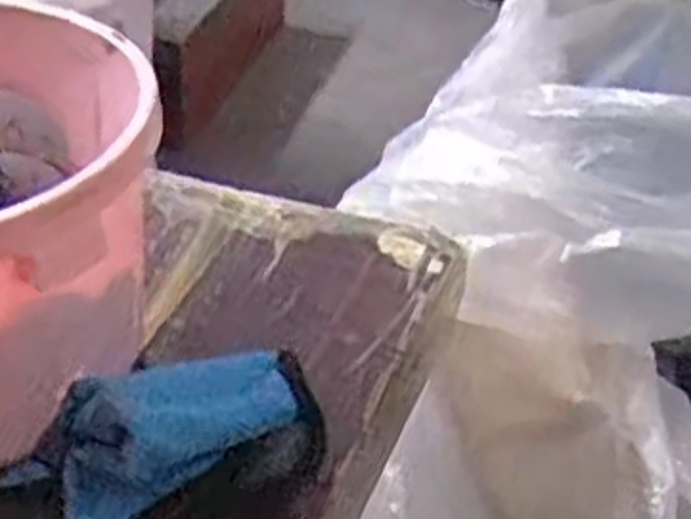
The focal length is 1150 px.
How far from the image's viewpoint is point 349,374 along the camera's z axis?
579mm

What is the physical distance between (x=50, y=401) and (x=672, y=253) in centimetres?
36.3

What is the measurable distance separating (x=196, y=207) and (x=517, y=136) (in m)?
0.199

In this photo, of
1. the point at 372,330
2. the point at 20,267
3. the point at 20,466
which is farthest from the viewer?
the point at 372,330

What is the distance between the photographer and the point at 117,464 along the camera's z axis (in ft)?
1.428

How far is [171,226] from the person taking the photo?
0.638 metres

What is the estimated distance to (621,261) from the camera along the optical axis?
2.171 feet

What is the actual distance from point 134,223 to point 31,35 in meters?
0.136

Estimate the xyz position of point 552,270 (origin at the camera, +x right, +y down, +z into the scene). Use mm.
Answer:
(116, 7, 669)

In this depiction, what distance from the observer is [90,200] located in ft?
1.374

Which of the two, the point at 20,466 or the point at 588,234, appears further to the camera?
the point at 588,234

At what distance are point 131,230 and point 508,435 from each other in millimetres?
330

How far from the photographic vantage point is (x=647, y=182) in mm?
687

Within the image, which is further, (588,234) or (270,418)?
(588,234)

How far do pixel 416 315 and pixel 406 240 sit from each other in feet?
0.204

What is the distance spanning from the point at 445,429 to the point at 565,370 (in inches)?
3.60

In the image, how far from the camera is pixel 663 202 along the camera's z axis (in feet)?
2.235

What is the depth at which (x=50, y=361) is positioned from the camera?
0.462m

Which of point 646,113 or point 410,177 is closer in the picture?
point 646,113

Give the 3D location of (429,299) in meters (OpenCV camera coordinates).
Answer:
(0.043, 0.021, 0.607)

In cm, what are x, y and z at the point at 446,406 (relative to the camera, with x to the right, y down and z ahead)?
(6.4, 9.4, 73.8)

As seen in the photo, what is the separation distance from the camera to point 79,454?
1.471 ft

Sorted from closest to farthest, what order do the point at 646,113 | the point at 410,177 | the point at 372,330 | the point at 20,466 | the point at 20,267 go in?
1. the point at 20,267
2. the point at 20,466
3. the point at 372,330
4. the point at 646,113
5. the point at 410,177
